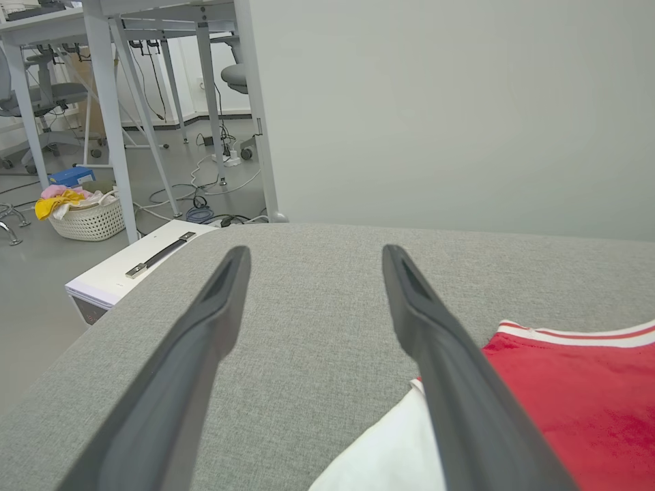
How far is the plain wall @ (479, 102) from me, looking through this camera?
54.3 cm

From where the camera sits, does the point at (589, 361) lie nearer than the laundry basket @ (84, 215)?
yes

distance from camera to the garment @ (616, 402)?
21.1 cm

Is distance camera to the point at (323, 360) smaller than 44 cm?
yes

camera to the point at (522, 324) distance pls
27.7 cm

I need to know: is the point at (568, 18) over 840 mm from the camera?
no

